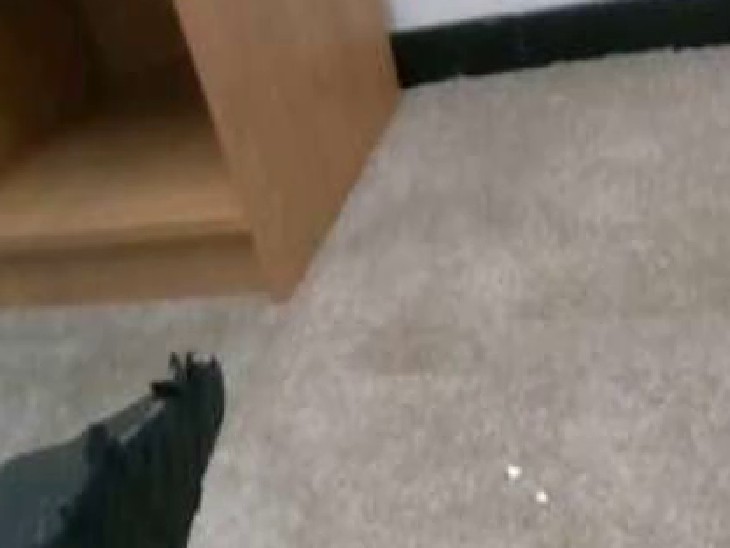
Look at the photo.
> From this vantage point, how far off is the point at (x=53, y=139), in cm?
104 cm.
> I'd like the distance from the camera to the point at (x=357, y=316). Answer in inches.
29 in.
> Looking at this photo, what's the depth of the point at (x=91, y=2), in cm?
112 cm.
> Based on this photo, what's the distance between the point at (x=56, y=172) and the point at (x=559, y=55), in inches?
21 in.
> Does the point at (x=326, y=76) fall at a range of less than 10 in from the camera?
No.
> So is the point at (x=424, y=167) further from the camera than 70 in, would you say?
No.
